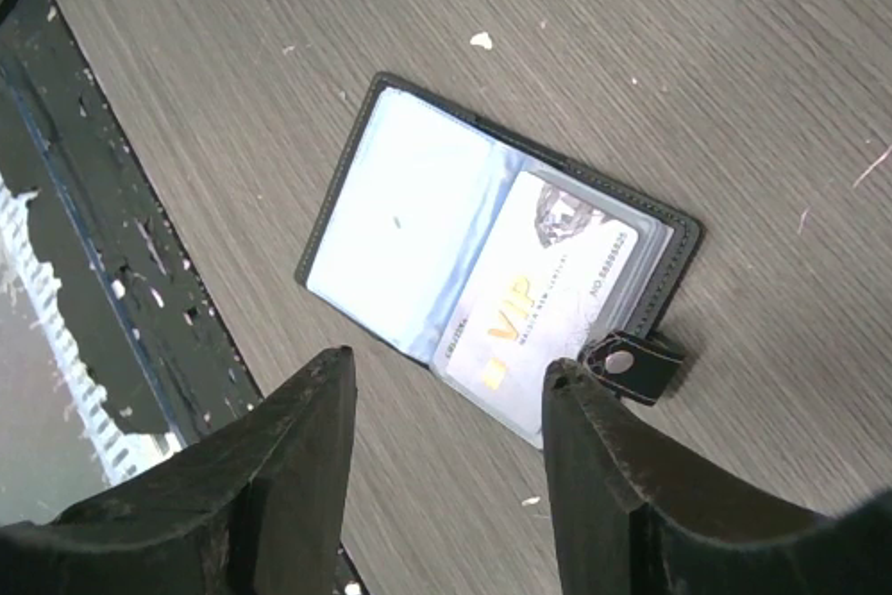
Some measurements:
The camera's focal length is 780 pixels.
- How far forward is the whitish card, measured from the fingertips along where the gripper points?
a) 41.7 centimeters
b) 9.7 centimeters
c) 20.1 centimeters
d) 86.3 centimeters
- b) 9.7 centimeters
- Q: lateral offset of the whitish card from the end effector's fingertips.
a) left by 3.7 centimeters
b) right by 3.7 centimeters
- b) right by 3.7 centimeters
